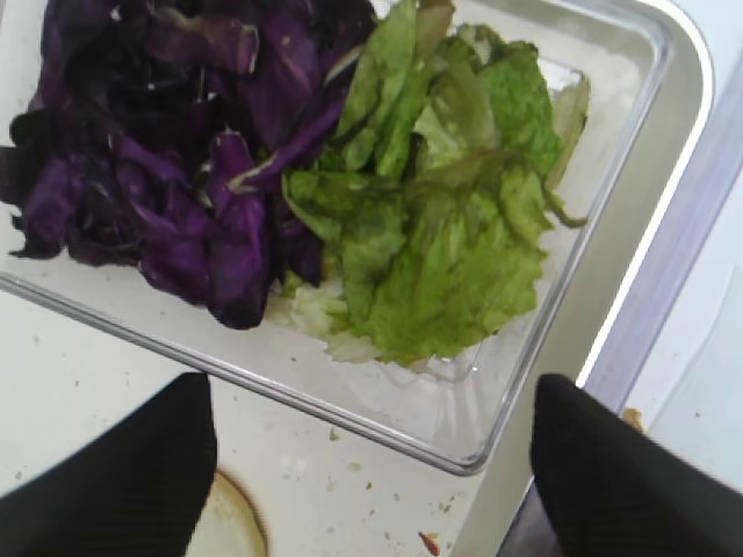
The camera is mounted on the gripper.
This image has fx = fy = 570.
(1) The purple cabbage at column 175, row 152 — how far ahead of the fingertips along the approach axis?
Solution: 8.8 centimeters from the fingertips.
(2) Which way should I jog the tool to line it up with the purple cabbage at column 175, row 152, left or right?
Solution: Pretty sure it's left.
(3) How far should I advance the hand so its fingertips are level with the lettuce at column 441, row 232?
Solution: Roughly 5.0 centimeters.
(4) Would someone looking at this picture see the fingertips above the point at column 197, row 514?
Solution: Yep.
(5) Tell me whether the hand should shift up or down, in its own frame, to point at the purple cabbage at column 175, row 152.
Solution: You'd move up.
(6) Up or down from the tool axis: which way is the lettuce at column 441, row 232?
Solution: The gripper should go up.
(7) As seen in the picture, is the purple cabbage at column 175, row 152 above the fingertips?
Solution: Yep.
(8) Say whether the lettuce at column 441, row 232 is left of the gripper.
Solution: Nope
